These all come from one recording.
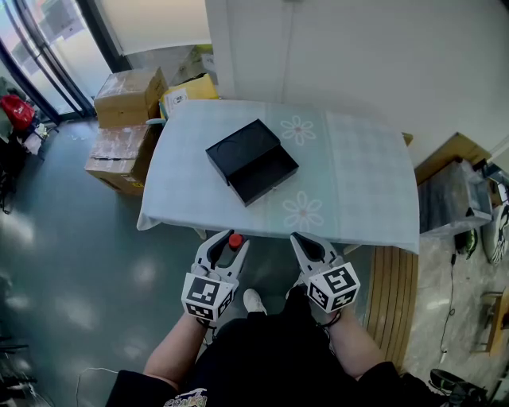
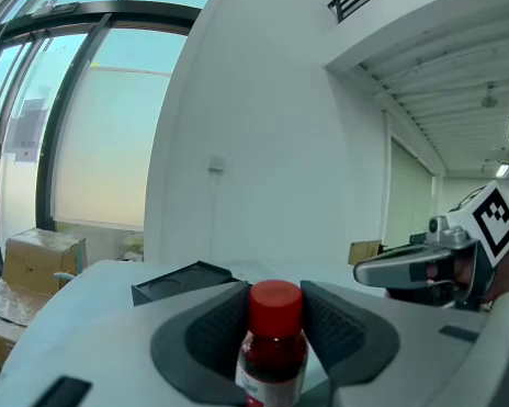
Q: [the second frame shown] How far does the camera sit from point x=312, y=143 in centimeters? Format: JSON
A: {"result_cm": 121.3}
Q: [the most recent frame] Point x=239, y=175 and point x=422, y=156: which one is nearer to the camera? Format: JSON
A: {"result": "point x=239, y=175"}
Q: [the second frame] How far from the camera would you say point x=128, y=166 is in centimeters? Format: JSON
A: {"result_cm": 108.7}
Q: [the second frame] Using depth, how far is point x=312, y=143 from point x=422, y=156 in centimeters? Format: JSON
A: {"result_cm": 313.2}
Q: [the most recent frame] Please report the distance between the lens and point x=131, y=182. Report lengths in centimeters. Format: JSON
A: {"result_cm": 110.5}
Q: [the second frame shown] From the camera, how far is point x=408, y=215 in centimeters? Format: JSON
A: {"result_cm": 233.9}
